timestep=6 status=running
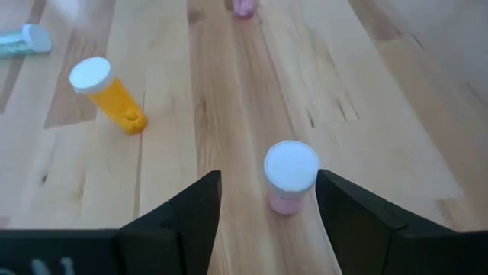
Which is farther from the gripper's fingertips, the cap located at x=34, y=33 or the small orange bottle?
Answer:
The cap
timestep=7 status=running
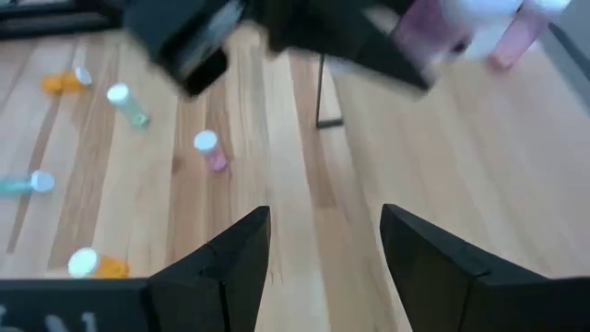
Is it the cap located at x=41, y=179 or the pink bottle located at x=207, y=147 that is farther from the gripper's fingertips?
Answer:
The cap
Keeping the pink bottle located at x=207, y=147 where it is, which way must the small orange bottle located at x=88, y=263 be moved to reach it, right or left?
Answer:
Right
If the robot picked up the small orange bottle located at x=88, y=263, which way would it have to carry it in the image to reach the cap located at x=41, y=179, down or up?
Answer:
Up
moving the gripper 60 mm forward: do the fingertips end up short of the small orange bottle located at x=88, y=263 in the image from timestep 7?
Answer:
Yes
